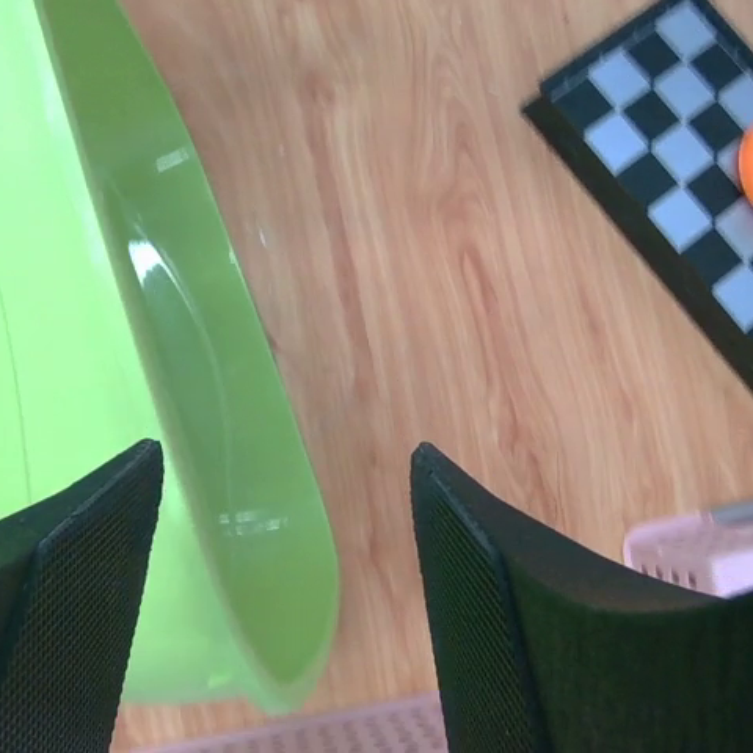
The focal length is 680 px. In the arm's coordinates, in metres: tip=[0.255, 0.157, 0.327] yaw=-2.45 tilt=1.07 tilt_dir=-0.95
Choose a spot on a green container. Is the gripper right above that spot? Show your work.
Green container: pixel (93, 325)
Where the gripper would land: (246, 488)
Error right in the picture ≈ -0.051 m
Error up in the picture ≈ 0.039 m
Picture right, in the arm's axes = (cos(yaw), sin(yaw)) = (cos(-2.45), sin(-2.45)) = (-0.770, -0.638)
Picture up, in the arm's axes = (-sin(yaw), cos(yaw)) = (0.638, -0.770)
Move = error right × picture right + error up × picture up = -0.051 × (-0.770, -0.638) + 0.039 × (0.638, -0.770) = (0.064, 0.003) m
Goal = tip + move = (0.255, 0.157) + (0.064, 0.003) = (0.319, 0.160) m
Length of the move = √(0.064² + 0.003²) = 0.064 m
Lined up (within 0.02 m)? 0.064 ≥ 0.02, so no
